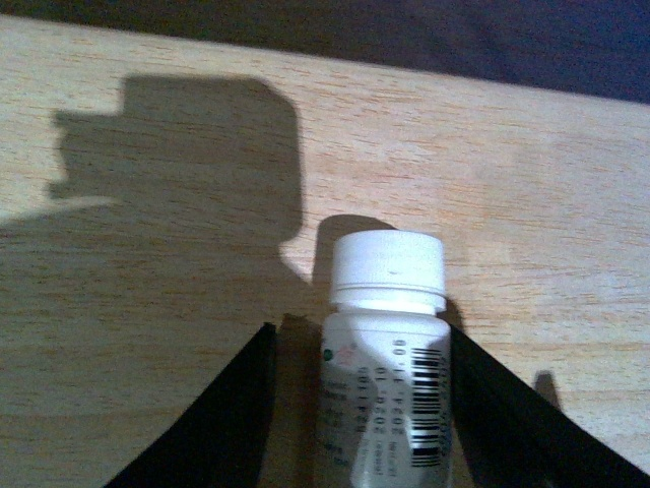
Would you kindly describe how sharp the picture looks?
Somewhat soft and grainy.
how far past the medicine bottle at x=386, y=386 is the surface at x=59, y=58, depth-wise
(Unit: millimeters) Digits only.
31
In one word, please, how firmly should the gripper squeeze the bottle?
Gently
Are the camera and the surface at x=238, y=239 less than 260 millimeters apart? (Y/N)
Y
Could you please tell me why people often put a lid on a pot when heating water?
A lid keeps heat and steam in, so the water boils sooner.
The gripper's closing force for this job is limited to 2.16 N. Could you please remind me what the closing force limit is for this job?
The closing force is limited to 2.16 N.
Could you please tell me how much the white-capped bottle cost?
Sorry, I can't tell its price.
